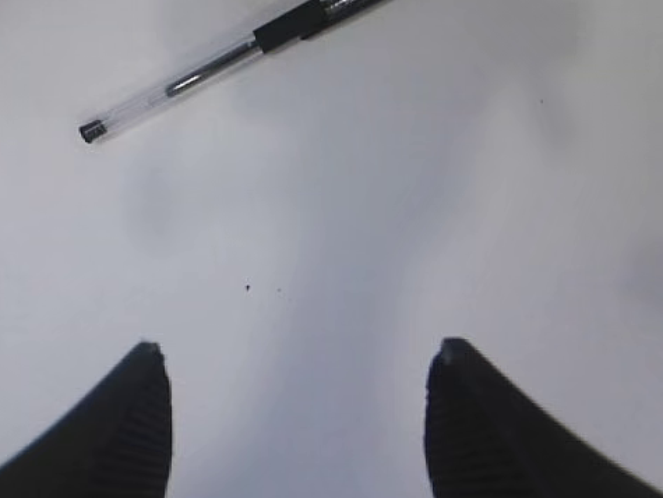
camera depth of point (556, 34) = 272 millimeters
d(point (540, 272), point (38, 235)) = 212 millimeters
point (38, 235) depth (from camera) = 292 millimeters
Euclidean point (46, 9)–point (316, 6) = 116 millimeters
